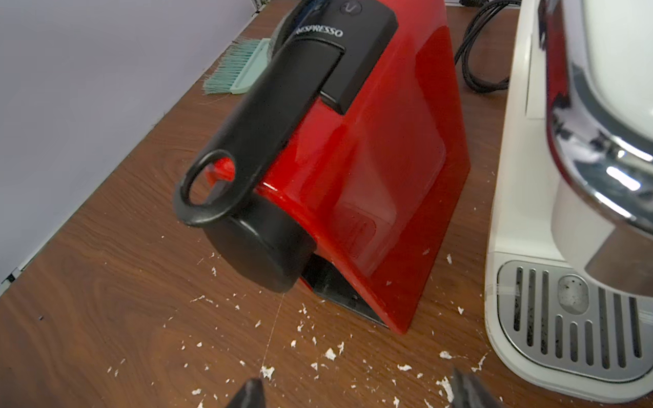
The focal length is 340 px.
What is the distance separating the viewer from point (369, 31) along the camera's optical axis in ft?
0.623

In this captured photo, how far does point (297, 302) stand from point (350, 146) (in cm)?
21.2

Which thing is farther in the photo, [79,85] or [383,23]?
[79,85]

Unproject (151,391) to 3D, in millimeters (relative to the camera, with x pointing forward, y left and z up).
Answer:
(355, 173, -174)

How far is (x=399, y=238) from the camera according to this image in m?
0.244

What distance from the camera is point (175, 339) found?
0.377 metres

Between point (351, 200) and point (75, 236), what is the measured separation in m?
0.523

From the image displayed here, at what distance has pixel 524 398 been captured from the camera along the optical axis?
24.1cm

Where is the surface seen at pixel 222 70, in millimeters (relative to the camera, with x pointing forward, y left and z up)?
(623, 183, 222)

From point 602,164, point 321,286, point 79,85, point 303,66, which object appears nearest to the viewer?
point 602,164

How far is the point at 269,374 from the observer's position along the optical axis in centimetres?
31.9

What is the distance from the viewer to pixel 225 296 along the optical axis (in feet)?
1.253

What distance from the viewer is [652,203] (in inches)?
3.06

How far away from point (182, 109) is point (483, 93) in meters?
0.494

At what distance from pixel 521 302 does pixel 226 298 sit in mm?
285

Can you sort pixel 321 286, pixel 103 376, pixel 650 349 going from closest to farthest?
pixel 650 349 → pixel 321 286 → pixel 103 376

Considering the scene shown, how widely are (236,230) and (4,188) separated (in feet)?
1.886

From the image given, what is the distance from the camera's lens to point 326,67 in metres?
0.179

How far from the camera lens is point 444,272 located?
1.011 feet

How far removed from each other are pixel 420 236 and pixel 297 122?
15.3 centimetres

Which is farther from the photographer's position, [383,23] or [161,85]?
[161,85]

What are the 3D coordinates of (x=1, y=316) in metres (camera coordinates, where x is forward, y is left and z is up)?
(0.494, 0.439, -0.142)
